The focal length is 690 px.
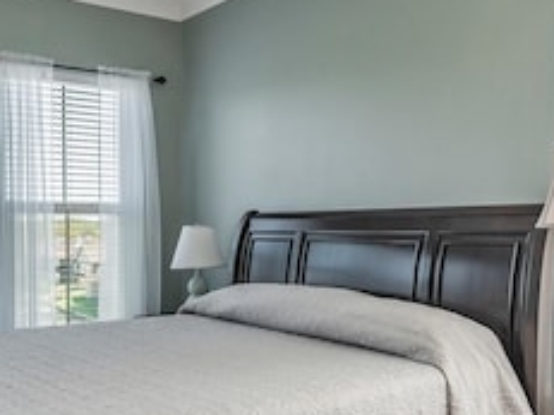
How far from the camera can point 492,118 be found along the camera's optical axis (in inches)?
119

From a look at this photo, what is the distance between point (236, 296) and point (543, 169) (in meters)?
1.62

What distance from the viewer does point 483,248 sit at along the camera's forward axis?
9.26ft

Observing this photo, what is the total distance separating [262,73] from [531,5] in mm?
1998

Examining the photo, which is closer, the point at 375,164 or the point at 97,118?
the point at 375,164

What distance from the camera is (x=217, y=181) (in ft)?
16.3

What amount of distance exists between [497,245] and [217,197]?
8.42ft

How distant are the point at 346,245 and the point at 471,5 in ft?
4.22

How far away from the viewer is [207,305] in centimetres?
371

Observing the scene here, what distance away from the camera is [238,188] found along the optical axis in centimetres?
474

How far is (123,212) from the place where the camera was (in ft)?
16.0

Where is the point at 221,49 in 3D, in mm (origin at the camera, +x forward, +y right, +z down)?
(4931, -381, -1107)

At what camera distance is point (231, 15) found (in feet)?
15.8

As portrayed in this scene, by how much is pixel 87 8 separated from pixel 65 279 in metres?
1.86

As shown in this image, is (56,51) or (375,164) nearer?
(375,164)

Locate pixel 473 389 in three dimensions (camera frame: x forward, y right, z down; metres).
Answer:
(2.31, 0.67, 0.62)

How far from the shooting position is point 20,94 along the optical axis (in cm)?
450

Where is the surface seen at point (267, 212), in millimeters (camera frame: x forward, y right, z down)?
(4423, -55, 35)

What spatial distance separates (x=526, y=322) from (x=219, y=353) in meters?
1.16

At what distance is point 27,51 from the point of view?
462cm
